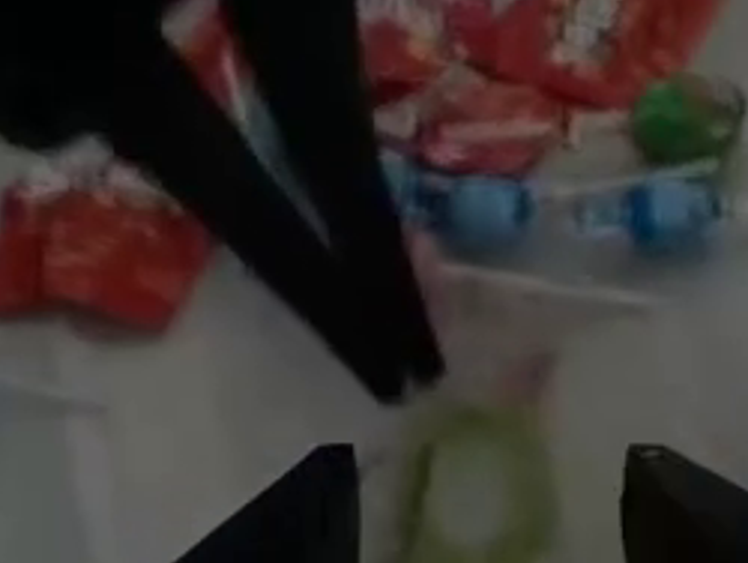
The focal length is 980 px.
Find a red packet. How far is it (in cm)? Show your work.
Pixel: (602, 28)
Edges: (516, 1), (691, 52)
Size in pixels = sqrt((691 - 516)^2 + (52 - 1)^2) = 182 px
Real size ≈ 6.2 cm
Depth = focal length * real size / size in pixels = 980 * 6.2 / 182 = 33.4 cm
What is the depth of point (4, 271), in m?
0.29
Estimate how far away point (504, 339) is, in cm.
25.8
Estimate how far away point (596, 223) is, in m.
0.27
